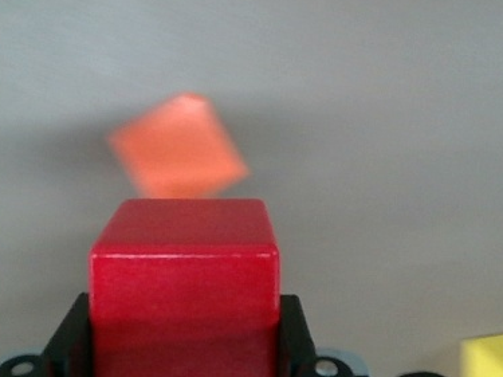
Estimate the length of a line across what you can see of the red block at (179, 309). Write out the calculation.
True span ≈ 5.1 cm
Endpoints: (90, 309), (278, 309)
Span in pixels = 278 - 90 = 188 px
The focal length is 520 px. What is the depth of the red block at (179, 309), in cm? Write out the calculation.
Depth = focal length · true span / span in pixels = 520 · 5.1 / 188 = 14.1 cm
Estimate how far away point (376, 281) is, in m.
0.349
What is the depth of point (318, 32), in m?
0.330
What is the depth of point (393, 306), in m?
0.353
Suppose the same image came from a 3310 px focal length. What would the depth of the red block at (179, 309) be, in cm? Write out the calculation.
Depth = focal length · true span / span in pixels = 3310 · 5.1 / 188 = 89.8 cm
